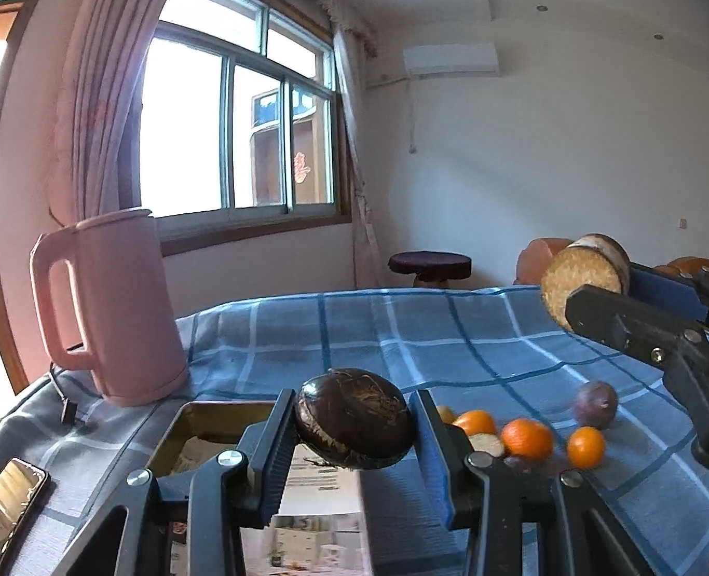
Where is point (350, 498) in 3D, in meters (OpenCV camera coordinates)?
(-0.002, 0.149, 0.191)

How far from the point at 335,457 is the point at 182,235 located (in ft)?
4.243

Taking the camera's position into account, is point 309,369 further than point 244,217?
No

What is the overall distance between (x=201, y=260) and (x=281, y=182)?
860 mm

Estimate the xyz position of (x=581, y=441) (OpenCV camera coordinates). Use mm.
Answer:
(186, 119, 188)

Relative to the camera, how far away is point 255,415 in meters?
0.247

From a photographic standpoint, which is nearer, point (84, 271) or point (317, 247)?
point (84, 271)

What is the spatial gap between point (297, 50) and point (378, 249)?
5.838 feet

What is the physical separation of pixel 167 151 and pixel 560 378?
146.7 centimetres

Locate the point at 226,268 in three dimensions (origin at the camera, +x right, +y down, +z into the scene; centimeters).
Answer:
(-58.3, -9.6, 137.8)

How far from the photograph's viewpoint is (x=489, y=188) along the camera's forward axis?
230.9 cm

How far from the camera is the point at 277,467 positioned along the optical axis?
0.252ft

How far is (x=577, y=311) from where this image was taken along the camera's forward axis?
0.091 m

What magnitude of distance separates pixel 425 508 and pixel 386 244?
8.767ft

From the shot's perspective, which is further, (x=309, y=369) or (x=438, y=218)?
(x=438, y=218)

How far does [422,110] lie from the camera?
7.737 ft

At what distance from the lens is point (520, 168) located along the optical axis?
2.153m

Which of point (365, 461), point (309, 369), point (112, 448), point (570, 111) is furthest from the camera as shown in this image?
point (570, 111)

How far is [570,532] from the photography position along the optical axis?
1.59 inches

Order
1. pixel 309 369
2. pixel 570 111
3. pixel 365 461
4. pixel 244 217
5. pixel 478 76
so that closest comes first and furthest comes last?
1. pixel 365 461
2. pixel 309 369
3. pixel 244 217
4. pixel 570 111
5. pixel 478 76

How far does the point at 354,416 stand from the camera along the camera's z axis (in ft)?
0.300

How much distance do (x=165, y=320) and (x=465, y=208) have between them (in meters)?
2.481

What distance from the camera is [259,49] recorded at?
55.89 inches
